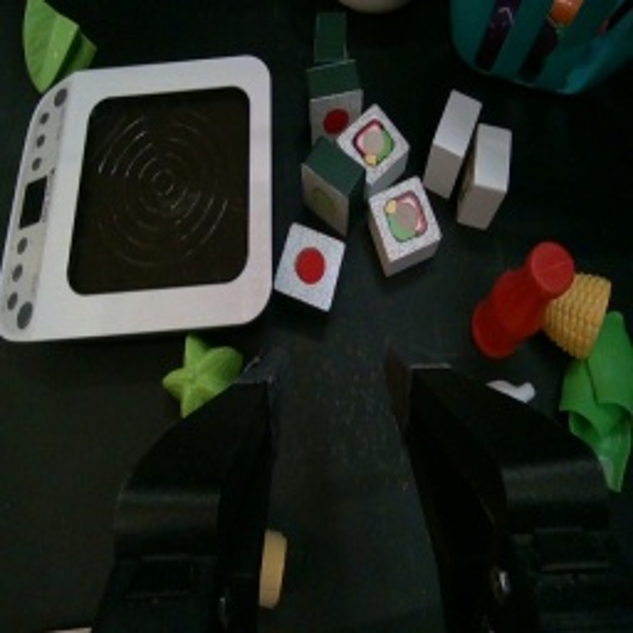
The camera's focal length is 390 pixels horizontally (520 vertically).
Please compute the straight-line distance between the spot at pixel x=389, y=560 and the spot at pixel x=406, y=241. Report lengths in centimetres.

roughly 14.9cm

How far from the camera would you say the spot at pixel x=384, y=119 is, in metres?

roughly 0.284m

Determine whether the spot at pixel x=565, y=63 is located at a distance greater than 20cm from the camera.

yes

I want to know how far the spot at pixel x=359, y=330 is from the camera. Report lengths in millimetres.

roughly 265mm

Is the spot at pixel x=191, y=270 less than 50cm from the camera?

yes

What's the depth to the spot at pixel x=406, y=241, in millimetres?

roughly 259mm

